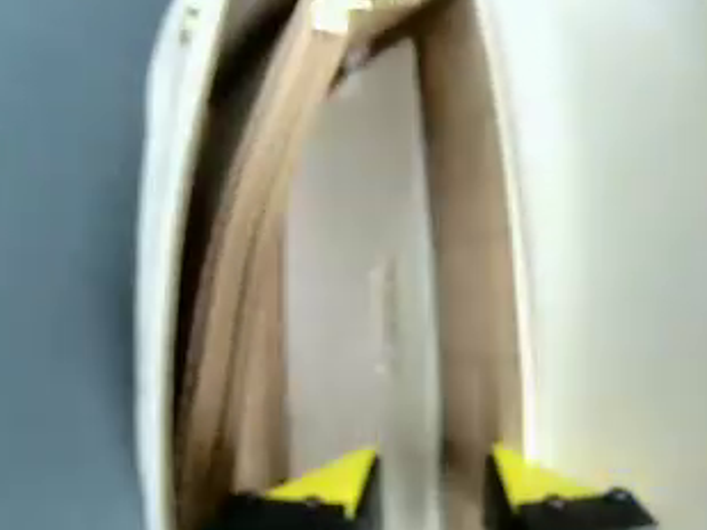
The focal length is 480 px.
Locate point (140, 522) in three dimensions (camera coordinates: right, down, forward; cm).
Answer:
(-10.0, 11.2, 18.2)

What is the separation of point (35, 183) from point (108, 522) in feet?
0.479

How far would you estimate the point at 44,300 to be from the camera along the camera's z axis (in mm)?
172

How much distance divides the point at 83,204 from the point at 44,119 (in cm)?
4.2

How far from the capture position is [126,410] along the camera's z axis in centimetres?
18.4

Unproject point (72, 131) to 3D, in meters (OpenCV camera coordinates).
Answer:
(-0.121, -0.055, 0.177)

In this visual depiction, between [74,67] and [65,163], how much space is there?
43mm

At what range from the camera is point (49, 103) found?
17.2cm

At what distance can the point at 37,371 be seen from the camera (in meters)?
0.170

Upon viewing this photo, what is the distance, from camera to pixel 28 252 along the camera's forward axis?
0.170 meters

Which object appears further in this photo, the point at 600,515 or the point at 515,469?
the point at 515,469

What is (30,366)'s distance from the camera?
16.8cm

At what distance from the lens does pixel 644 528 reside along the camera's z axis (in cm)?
6.4

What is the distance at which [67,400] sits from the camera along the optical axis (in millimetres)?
174

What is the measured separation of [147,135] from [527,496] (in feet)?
0.608

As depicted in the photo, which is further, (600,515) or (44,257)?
(44,257)
